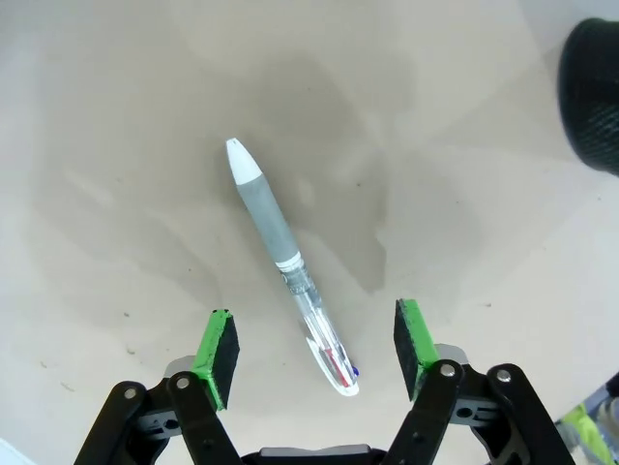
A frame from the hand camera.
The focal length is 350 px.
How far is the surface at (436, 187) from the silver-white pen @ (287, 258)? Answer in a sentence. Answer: Taking depth into account, the surface at (436, 187) and the silver-white pen @ (287, 258) are 0.069 m apart.
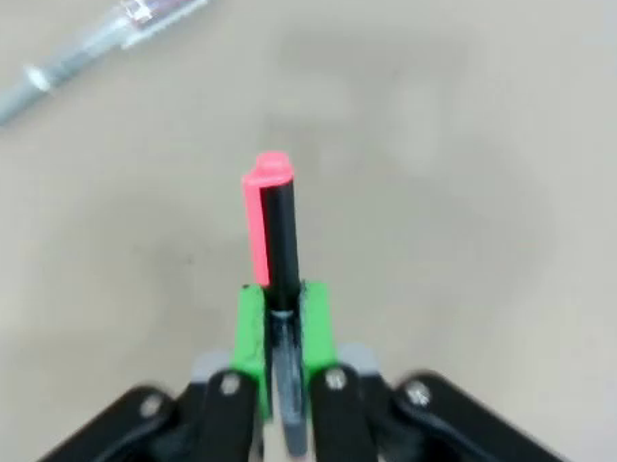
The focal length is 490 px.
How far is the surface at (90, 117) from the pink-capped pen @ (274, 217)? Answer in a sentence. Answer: Taking depth into account, the surface at (90, 117) and the pink-capped pen @ (274, 217) are 0.125 m apart.
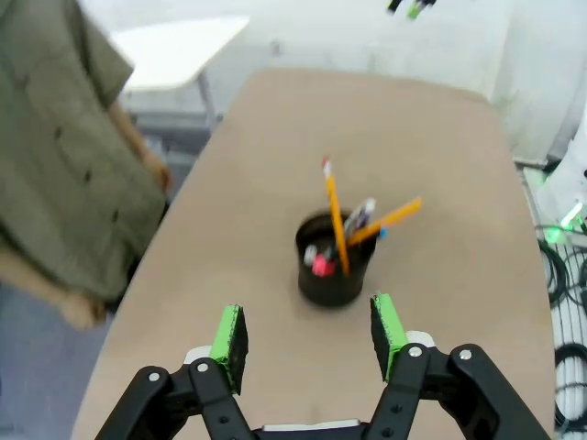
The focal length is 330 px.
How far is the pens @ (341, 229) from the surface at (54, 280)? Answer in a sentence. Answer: Taking depth into account, the pens @ (341, 229) and the surface at (54, 280) are 0.547 m apart.
